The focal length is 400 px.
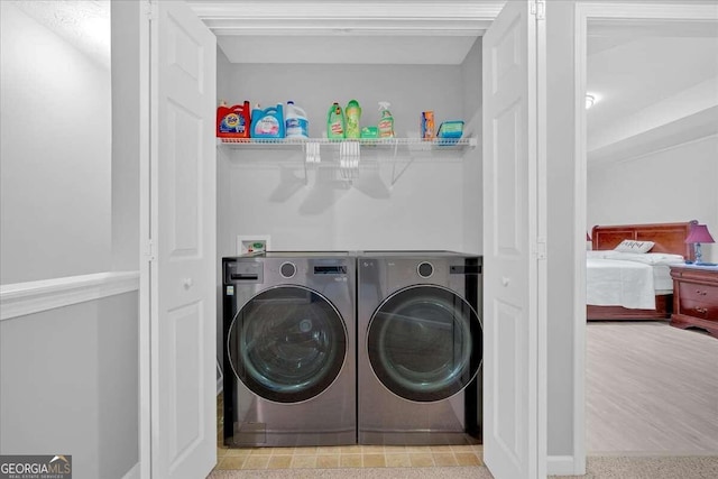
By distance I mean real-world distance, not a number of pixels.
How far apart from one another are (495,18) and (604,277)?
158 inches

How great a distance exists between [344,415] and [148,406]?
96 cm

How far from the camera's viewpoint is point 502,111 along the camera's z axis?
1.66 m

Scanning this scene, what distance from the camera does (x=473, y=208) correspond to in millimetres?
2395

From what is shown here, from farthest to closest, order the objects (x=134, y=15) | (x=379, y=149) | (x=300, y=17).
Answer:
(x=379, y=149) → (x=300, y=17) → (x=134, y=15)

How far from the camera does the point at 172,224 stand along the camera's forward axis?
1.48 m

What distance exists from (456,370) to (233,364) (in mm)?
1101

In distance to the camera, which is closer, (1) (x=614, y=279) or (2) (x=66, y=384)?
(2) (x=66, y=384)

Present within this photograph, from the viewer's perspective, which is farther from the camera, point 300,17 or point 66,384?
point 300,17

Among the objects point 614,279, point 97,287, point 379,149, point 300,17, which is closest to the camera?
point 97,287

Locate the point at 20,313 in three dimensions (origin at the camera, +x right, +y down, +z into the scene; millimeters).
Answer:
(-932, 204, 1099)

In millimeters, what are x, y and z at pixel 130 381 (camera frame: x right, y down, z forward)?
(-879, 548, 1535)

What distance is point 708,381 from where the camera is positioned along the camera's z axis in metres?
2.90

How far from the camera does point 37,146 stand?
4.95 feet

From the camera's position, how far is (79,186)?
172 cm

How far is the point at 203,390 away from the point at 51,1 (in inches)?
67.0

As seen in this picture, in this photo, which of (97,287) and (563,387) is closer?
(97,287)

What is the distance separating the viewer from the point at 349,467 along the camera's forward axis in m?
1.84

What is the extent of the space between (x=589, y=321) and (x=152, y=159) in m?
5.19

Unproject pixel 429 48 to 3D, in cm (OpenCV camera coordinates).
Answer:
(42, -115, 241)

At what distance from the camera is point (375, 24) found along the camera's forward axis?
1931 mm

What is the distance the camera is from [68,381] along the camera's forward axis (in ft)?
4.13

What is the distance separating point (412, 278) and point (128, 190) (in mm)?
1315
